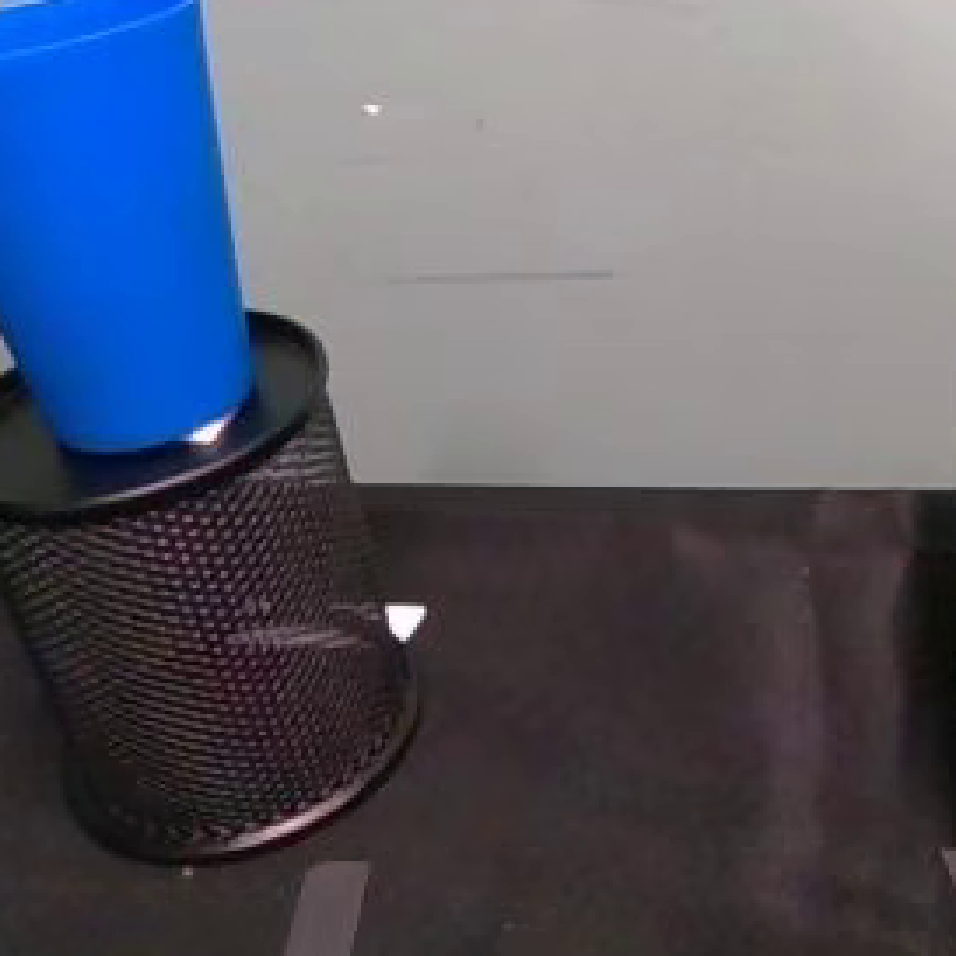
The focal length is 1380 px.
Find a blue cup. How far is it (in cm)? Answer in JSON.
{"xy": [54, 120], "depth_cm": 23.8}
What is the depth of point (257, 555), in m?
0.28
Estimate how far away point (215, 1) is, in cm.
66.0
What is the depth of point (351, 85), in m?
0.67
